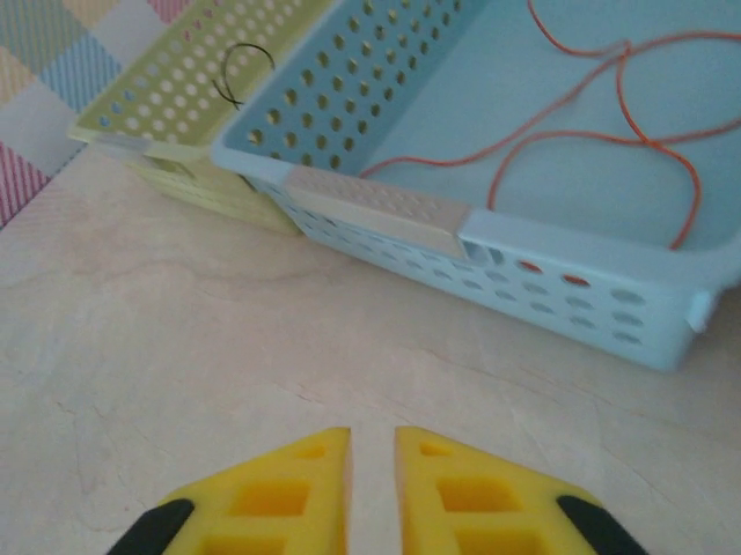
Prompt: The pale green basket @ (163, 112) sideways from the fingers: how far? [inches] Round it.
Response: 7 inches left

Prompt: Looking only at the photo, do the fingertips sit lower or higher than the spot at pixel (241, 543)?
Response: Higher

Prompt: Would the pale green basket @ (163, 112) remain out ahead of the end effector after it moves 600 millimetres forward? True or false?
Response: False

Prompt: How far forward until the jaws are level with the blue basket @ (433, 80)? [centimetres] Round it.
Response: 27 centimetres

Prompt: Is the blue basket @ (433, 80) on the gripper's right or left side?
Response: Right

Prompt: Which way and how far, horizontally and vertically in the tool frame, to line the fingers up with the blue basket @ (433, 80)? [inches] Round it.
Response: 2 inches right, 2 inches up

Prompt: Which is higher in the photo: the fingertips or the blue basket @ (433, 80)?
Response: The blue basket @ (433, 80)

